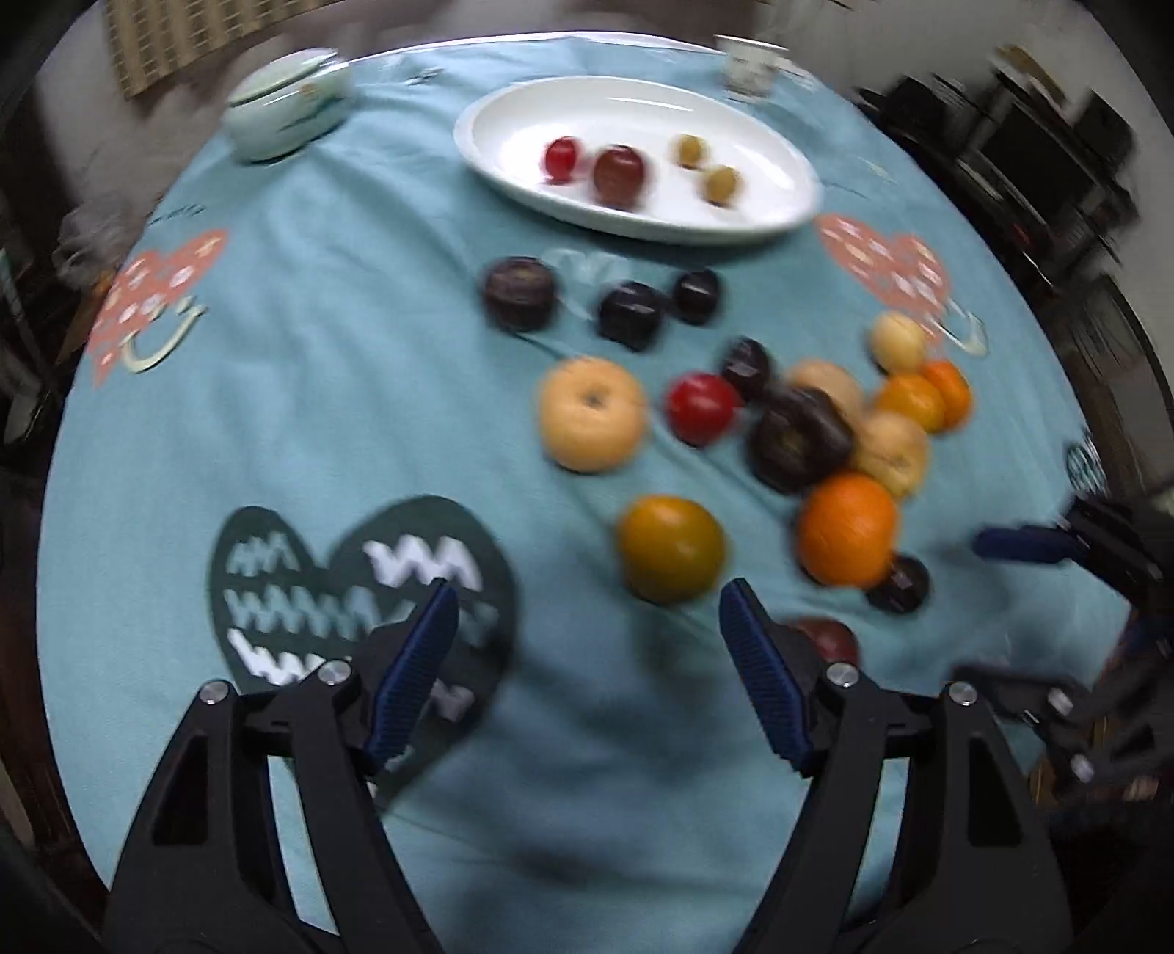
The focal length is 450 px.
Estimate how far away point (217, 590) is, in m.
0.142
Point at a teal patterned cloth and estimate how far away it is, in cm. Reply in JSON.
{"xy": [613, 806], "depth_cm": 13.0}
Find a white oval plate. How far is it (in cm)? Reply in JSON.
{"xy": [503, 133], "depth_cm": 26.4}
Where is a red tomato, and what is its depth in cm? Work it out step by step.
Pixel: (703, 402)
Endpoints: (679, 438), (720, 376)
Size in the image = sqrt((720 - 679)**2 + (438 - 376)**2) = 74 px
Real size ~ 3.2 cm
Distance from the camera = focal length * real size / size in the image = 450 * 3.2 / 74 = 19.5 cm
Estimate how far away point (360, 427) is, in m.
0.179
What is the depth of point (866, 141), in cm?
36.5
